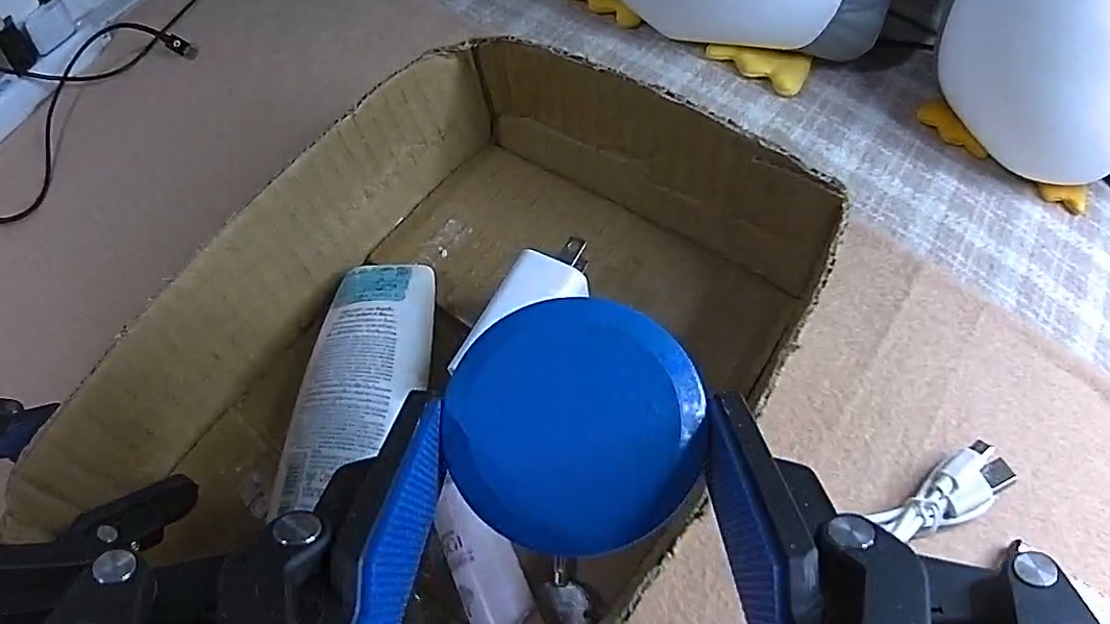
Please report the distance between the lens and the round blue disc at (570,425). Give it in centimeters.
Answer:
Approx. 11.0 cm.
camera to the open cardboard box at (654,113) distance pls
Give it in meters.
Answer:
Approx. 0.223 m.
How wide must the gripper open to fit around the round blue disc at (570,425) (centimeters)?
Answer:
Approx. 4.8 cm.
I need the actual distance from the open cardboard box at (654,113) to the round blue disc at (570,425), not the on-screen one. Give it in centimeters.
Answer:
Approx. 14.0 cm.
